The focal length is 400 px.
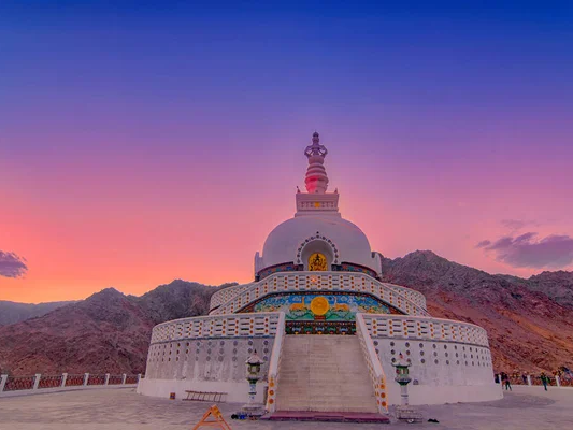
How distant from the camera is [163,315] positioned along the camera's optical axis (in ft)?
242

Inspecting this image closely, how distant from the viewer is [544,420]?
11.2 meters

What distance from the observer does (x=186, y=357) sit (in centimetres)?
1838

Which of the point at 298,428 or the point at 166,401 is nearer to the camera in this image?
the point at 298,428

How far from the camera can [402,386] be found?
12.6 metres

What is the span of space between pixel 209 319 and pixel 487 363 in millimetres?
13771

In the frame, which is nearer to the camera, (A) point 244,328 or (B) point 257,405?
(B) point 257,405

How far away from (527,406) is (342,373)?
7.38m

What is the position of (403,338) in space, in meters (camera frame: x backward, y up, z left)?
(-16.72, -5.21, -4.95)

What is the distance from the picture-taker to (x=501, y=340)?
62.1 m

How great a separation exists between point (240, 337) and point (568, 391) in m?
20.6

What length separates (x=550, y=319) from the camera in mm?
78792

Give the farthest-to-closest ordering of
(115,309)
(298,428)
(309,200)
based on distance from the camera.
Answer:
(115,309), (309,200), (298,428)

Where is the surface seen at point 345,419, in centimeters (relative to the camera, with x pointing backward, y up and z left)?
(-1099, -568, -164)

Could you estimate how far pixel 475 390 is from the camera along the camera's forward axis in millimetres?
17300

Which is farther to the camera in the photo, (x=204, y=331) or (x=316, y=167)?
(x=316, y=167)

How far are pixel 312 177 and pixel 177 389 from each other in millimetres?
23130

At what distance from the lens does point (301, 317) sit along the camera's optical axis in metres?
20.1

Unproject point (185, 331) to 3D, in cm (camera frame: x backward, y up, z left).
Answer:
(-1913, -560, 483)

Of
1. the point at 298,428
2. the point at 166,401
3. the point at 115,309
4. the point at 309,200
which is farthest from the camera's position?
the point at 115,309

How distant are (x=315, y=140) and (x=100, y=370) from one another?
37.9 meters

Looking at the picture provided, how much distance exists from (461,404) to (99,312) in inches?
2407

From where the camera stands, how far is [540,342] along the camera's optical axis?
64.2 m
